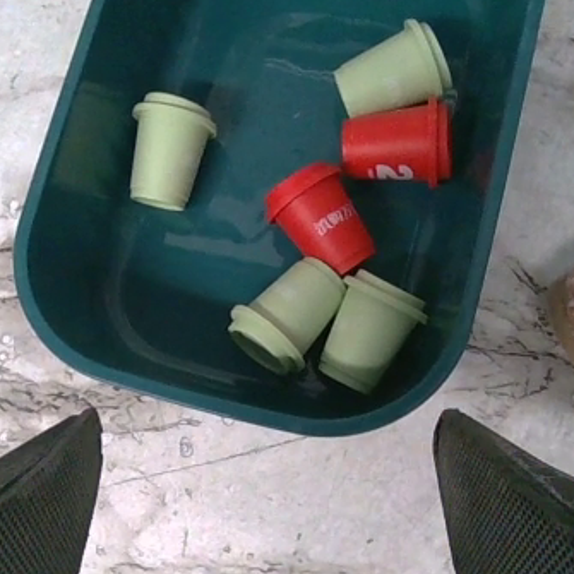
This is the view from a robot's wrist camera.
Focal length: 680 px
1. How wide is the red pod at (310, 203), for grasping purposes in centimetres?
2.8 cm.
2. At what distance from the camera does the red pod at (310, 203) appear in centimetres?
26.8 cm.
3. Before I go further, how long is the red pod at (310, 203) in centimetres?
4.4 cm.
